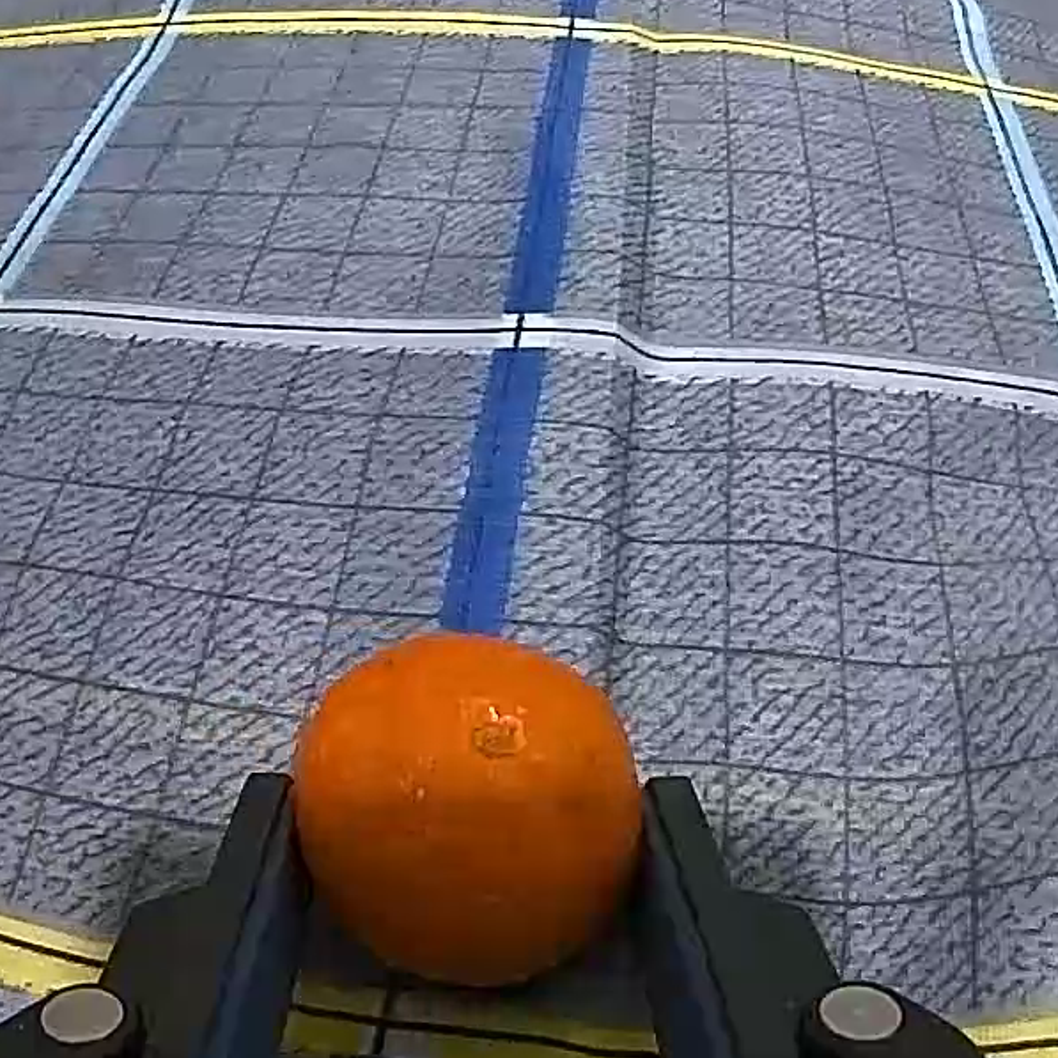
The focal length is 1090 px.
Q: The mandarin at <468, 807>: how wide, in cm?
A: About 3.5 centimetres, judging by the image.
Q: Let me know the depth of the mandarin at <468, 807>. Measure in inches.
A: Approximately 4.0 inches.
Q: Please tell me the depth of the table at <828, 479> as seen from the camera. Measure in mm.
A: 158 millimetres or so.
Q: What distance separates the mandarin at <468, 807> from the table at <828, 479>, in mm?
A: ~86 millimetres
